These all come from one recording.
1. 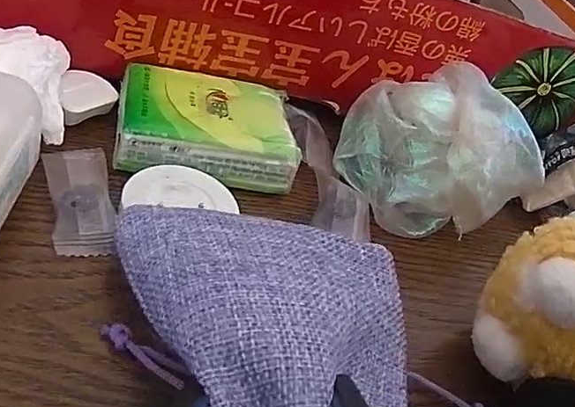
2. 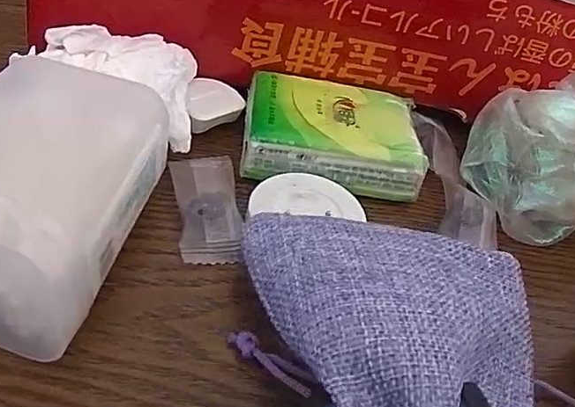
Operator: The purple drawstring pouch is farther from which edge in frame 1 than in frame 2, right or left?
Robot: Right.
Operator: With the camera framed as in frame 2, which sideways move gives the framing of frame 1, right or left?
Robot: Right.
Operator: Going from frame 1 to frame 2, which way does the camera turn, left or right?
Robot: Left.
